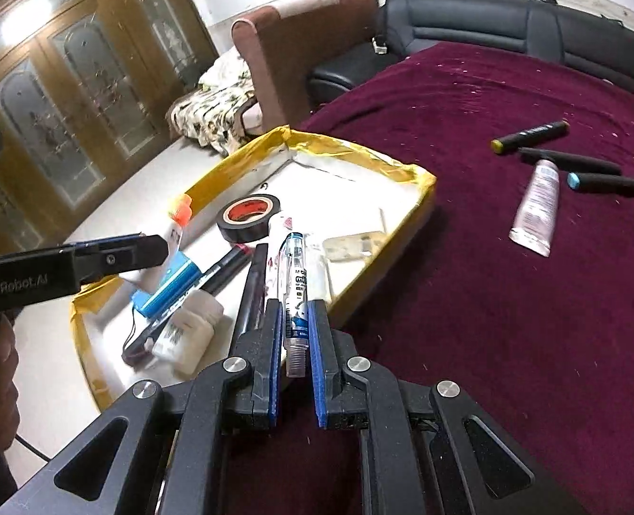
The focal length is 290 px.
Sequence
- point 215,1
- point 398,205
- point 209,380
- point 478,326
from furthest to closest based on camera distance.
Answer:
point 215,1, point 398,205, point 478,326, point 209,380

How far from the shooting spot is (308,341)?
0.344 feet

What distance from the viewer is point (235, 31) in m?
0.96

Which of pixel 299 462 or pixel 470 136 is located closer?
pixel 299 462

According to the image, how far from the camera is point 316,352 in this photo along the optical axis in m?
0.09

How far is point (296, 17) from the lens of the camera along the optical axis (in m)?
0.98

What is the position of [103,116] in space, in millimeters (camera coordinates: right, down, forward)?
(-1965, -1291, 1936)

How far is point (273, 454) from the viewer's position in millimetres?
146

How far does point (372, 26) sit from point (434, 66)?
1.33 meters

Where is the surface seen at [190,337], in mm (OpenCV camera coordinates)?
(-81, 53, 173)

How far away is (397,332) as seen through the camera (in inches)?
7.06

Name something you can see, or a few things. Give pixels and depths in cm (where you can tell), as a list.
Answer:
- white tube (536, 204): 19.3 cm
- clear blue pen (297, 274)
- blue box (168, 284)
- white bottle (190, 332): 17.4 cm
- black tape roll (249, 213)

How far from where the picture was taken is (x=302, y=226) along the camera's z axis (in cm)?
24.9

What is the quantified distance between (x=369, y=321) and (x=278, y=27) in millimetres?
1303

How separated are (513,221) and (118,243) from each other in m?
0.28

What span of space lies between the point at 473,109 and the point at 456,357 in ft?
1.06

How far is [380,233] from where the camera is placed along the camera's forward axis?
0.20 meters

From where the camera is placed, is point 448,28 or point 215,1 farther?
point 215,1
